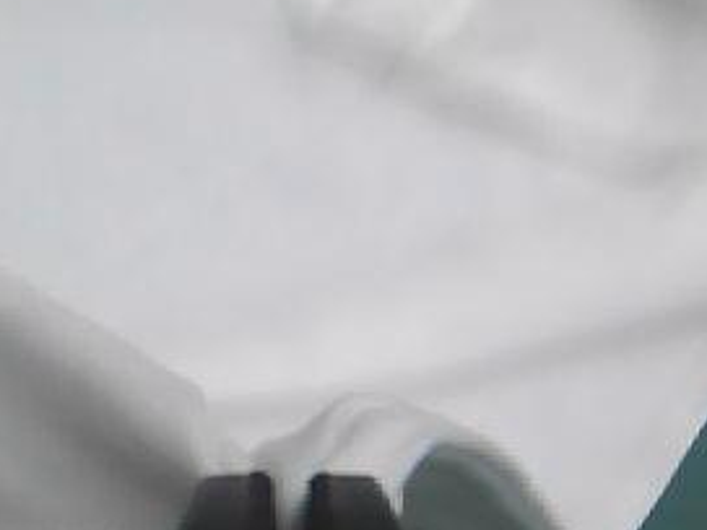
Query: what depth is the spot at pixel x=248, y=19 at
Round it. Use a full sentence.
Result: The spot at pixel x=248, y=19 has a depth from the camera of 34cm.
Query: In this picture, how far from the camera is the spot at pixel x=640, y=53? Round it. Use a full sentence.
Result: The camera's distance to the spot at pixel x=640, y=53 comes out to 34cm.
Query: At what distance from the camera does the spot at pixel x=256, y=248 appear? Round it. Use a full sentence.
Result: From the look of it, the spot at pixel x=256, y=248 is 31cm from the camera.
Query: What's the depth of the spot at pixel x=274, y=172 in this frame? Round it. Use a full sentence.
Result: The z-distance from the camera to the spot at pixel x=274, y=172 is 32cm.
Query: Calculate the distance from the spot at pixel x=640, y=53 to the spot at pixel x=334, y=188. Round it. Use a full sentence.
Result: Measured in 3D, the distance from the spot at pixel x=640, y=53 to the spot at pixel x=334, y=188 is 9cm.
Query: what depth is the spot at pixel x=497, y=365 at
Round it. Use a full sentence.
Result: Looking through the camera, the spot at pixel x=497, y=365 is about 30cm away.
